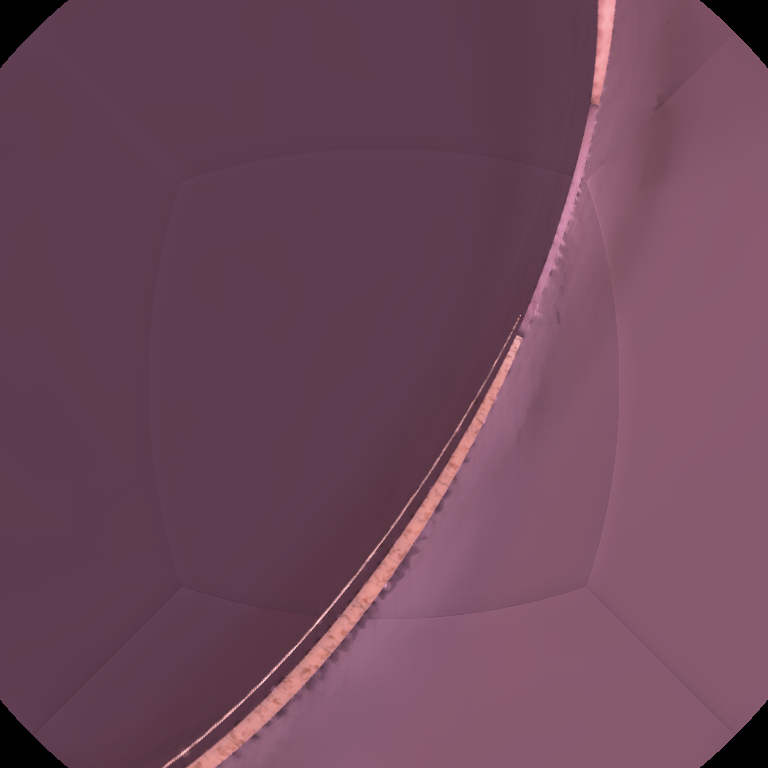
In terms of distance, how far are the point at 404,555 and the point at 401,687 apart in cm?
145.6

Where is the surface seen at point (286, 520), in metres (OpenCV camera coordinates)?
(-0.040, 0.057, 0.111)

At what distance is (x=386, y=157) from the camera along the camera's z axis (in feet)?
0.197

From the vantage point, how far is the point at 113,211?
0.022 meters

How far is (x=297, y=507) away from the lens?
0.115 metres

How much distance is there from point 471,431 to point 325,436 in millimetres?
2023

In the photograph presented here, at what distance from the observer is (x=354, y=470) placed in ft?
0.523

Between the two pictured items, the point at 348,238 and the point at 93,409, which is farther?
the point at 348,238

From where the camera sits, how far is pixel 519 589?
0.062 meters

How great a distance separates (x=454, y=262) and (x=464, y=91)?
0.085 m

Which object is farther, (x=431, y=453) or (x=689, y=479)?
(x=431, y=453)

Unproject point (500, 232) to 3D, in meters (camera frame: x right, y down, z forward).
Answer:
(0.092, -0.119, 0.203)

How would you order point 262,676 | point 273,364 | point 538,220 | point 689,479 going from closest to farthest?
1. point 689,479
2. point 273,364
3. point 262,676
4. point 538,220

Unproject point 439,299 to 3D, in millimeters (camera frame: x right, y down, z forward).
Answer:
(28, -43, 148)

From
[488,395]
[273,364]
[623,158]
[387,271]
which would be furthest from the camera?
[488,395]

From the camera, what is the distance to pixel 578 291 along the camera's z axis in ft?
0.746

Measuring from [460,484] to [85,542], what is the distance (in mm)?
691

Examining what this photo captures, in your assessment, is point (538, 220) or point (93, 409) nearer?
point (93, 409)

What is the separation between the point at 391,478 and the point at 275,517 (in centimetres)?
18.5

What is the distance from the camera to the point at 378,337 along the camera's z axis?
0.353 ft

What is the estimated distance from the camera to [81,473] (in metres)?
0.030

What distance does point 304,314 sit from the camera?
0.067m

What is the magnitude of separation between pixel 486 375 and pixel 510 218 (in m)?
0.733
